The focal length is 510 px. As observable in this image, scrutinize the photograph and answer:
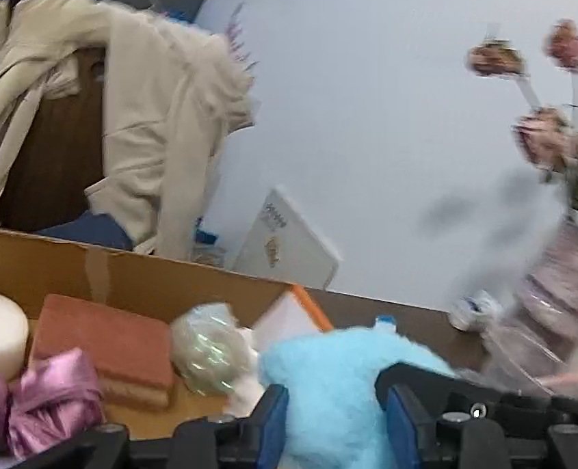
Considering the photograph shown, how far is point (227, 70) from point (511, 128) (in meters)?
0.558

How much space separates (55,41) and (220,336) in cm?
71.3

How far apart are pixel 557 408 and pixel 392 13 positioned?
1342mm

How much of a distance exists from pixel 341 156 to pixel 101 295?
1015mm

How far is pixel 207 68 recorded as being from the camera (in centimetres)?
94.2

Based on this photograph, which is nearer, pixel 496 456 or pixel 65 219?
pixel 496 456

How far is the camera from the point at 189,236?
1.042 meters

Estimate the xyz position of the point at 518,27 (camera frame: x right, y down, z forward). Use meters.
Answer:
(0.459, -0.437, 0.918)

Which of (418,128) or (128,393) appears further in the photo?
(418,128)

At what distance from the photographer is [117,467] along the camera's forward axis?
0.081m

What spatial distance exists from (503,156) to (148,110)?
2.217ft

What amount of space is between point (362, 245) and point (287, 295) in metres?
0.742

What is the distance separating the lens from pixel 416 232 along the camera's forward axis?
3.430ft

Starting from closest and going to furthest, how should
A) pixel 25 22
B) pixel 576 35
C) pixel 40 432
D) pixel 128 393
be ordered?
pixel 40 432 < pixel 128 393 < pixel 576 35 < pixel 25 22

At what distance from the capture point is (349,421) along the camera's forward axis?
146mm

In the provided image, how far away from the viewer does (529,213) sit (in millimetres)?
829

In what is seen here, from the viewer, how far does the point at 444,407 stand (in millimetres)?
136

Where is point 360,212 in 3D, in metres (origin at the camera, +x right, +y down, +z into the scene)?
(0.170, -0.053, 1.206)

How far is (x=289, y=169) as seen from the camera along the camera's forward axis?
1506mm

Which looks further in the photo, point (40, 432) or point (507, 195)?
point (507, 195)

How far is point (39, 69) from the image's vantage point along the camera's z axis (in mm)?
793

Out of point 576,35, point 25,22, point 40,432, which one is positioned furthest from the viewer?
point 25,22

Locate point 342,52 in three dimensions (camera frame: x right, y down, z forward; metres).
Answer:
(0.146, -0.530, 1.418)
